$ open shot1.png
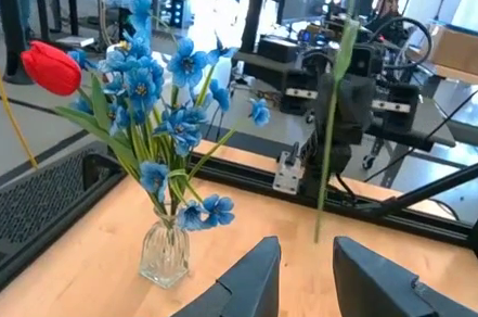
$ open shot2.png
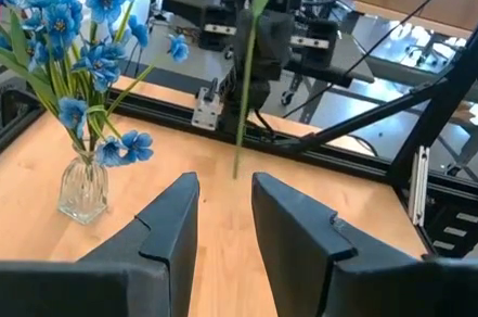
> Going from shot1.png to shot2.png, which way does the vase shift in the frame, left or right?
left
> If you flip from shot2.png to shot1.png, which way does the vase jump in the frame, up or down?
down
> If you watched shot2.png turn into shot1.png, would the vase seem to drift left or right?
right
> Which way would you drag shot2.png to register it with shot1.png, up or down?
down
